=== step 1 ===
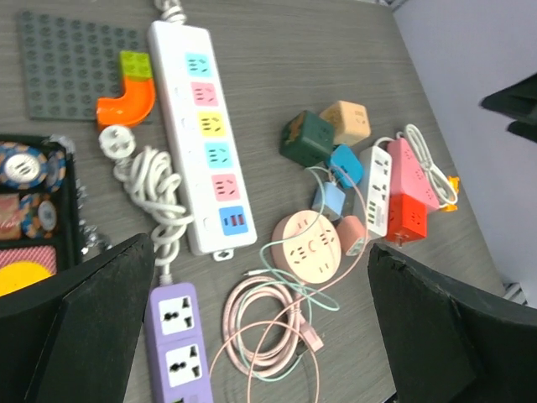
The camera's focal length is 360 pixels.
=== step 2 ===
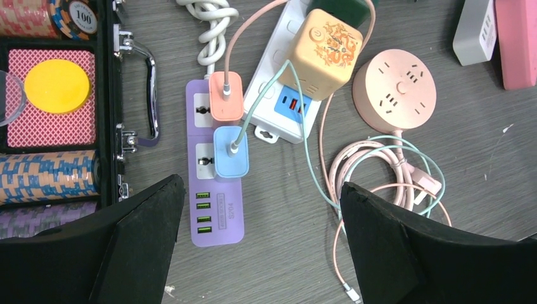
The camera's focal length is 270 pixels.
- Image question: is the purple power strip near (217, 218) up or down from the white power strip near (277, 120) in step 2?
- Down.
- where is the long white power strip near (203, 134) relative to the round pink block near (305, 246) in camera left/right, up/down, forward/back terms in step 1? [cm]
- Left by 13.0 centimeters, up by 14.3 centimeters, back by 4.0 centimeters.
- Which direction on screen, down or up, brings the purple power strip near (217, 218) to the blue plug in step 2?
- Up.
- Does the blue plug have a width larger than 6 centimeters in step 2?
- No.
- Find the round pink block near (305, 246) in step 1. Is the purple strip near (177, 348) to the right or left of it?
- Left.
